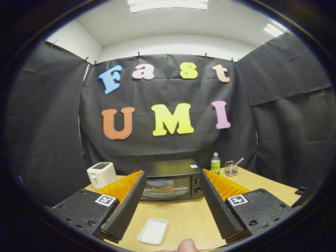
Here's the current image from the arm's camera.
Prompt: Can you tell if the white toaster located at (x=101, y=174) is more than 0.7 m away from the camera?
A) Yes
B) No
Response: B

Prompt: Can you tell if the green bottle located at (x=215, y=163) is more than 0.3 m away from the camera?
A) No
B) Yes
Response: B

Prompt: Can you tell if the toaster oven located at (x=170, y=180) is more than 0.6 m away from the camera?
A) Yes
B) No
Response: B

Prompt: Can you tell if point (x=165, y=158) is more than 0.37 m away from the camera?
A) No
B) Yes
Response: B

